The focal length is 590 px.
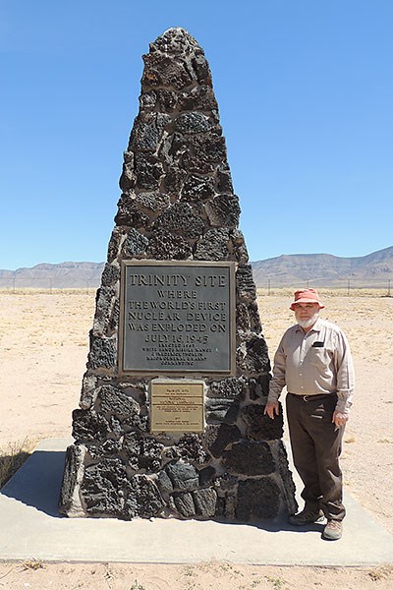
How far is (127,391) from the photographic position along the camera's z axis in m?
4.85

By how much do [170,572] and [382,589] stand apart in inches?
55.1

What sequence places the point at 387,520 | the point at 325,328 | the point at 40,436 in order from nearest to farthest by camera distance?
the point at 325,328 < the point at 387,520 < the point at 40,436

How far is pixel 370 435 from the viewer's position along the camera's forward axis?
321 inches

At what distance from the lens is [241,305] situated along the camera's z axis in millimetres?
4855

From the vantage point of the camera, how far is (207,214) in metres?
4.84

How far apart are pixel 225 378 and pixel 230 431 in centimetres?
44

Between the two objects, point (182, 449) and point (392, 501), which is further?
point (392, 501)

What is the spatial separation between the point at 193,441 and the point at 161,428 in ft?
0.91

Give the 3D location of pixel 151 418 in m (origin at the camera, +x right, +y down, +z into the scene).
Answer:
(-0.37, 1.01, 4.81)

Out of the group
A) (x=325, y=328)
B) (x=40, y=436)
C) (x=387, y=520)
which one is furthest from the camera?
(x=40, y=436)

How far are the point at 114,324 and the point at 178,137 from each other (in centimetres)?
164

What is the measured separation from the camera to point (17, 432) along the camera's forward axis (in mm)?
7926

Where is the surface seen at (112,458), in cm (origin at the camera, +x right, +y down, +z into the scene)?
(-69, 135, 484)

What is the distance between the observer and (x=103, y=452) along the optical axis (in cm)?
482

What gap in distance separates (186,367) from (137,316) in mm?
589

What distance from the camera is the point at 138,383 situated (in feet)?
15.9

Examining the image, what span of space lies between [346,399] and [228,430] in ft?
3.47

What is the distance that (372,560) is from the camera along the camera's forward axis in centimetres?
415

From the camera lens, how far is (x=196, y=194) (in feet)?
15.9

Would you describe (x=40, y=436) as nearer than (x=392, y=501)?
No

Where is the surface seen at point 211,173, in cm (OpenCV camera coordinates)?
(13, -101, 488)

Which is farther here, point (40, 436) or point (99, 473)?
point (40, 436)
